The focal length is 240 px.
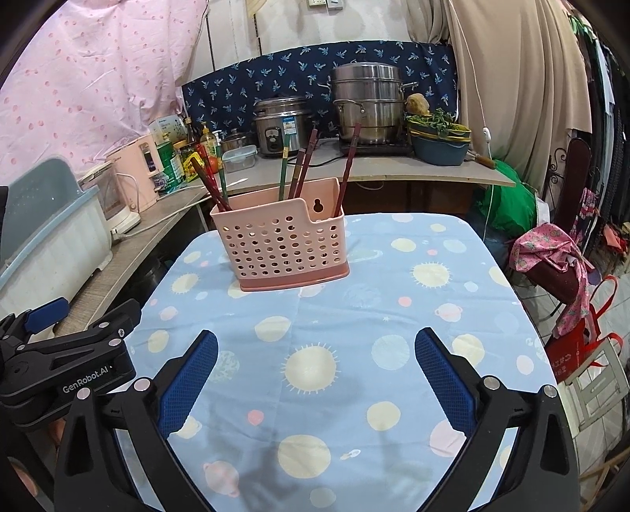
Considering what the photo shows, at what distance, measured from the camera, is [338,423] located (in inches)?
8.41

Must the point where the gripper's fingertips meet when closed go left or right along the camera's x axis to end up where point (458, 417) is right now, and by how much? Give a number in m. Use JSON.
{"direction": "right", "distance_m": 0.048}

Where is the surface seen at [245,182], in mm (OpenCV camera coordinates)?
(-238, -275, 760)

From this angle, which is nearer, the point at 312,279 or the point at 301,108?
the point at 312,279

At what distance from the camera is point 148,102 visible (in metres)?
0.746

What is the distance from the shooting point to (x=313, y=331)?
31.2 centimetres

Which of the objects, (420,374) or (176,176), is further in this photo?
(176,176)

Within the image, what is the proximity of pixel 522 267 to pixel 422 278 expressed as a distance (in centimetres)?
75.3

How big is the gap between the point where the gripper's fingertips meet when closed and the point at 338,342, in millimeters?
177

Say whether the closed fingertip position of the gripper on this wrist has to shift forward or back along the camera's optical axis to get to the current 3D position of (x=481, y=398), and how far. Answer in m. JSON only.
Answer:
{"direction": "back", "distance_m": 0.071}

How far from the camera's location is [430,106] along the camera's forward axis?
0.885 metres

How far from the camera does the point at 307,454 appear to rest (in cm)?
19.0

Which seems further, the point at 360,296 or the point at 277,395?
the point at 360,296

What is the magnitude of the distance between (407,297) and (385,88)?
0.747 metres

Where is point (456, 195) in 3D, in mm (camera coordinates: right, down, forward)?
(525, -261, 783)

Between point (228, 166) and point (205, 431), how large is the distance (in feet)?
2.947

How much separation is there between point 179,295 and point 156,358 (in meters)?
0.138

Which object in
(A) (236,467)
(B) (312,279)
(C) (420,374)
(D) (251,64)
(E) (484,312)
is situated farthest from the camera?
(D) (251,64)

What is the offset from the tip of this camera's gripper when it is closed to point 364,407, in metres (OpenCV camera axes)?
(0.049, 0.115, 0.094)

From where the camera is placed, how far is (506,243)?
846mm

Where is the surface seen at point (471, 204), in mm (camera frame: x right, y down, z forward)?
(621, -243, 820)

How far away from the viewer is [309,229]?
33.1cm

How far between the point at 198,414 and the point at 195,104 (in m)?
1.424

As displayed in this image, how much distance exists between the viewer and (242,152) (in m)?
0.877

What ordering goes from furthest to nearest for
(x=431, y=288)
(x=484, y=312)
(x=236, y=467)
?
(x=431, y=288) → (x=484, y=312) → (x=236, y=467)

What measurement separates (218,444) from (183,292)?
29.7 centimetres

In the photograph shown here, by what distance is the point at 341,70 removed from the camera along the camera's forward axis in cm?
66.6
